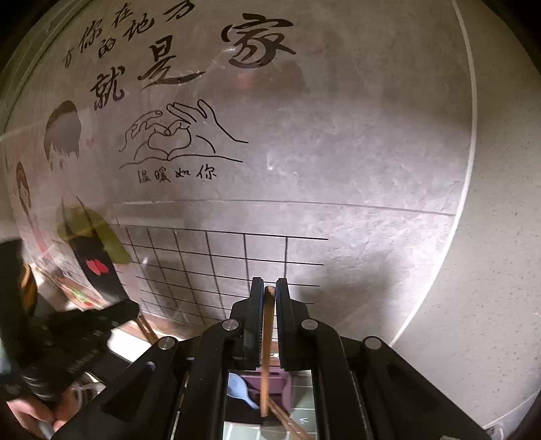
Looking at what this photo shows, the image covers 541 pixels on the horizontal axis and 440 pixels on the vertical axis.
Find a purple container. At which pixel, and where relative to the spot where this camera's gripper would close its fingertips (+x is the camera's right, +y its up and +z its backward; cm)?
(280, 382), offset (1.5, -18.5, -11.5)

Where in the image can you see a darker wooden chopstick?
[266, 338]

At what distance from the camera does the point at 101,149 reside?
6.83 inches

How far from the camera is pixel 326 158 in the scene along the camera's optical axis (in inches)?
6.07

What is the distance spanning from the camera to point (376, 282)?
20.8 centimetres

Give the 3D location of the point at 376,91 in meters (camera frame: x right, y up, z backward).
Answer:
(0.083, 0.107, -0.119)

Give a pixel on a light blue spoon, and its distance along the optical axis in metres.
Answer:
(238, 389), 0.241 metres

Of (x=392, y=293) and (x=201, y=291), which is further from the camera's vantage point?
(x=201, y=291)

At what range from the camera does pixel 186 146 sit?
16.4 centimetres

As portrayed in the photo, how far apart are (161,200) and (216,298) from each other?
0.143m

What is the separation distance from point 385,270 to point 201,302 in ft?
0.785

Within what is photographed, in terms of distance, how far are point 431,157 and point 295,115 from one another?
126mm

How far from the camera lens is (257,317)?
0.270ft

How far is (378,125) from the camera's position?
0.133m

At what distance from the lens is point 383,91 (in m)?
0.117

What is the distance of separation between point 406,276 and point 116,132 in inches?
14.31

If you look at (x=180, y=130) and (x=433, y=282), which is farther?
(x=433, y=282)

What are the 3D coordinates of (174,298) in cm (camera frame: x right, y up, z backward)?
(-14.2, -10.3, -27.8)

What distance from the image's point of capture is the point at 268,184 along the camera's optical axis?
0.566 ft
